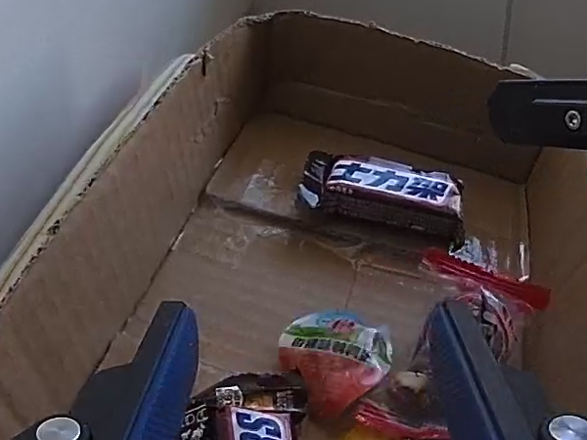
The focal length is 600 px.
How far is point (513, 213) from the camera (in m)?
0.295
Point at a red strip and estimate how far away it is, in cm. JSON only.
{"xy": [516, 290], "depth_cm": 22.5}
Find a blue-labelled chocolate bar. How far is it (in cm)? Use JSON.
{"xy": [387, 192], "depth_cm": 25.7}
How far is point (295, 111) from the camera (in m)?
0.328
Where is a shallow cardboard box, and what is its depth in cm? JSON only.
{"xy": [92, 255], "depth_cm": 18.8}
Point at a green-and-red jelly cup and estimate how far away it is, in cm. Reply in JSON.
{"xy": [337, 355], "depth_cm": 19.8}
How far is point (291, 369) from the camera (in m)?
0.199
